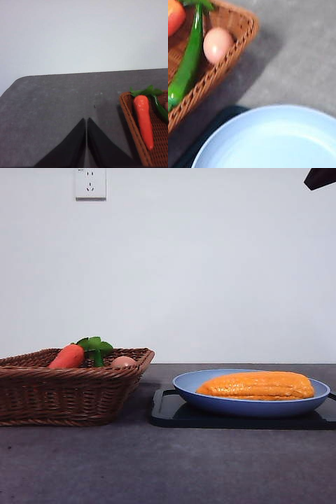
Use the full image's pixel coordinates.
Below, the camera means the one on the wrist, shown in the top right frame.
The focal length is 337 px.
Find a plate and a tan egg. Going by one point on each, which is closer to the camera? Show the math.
Plate: at (301, 161), depth ≈ 38.9 cm
Tan egg: at (218, 46), depth ≈ 46.2 cm
Depths: 38.9 < 46.2
Closer: plate
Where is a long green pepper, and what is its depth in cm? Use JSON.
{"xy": [187, 63], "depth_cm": 46.6}
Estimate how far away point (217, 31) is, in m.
0.476
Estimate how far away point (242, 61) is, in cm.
50.2
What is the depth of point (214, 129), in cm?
44.1
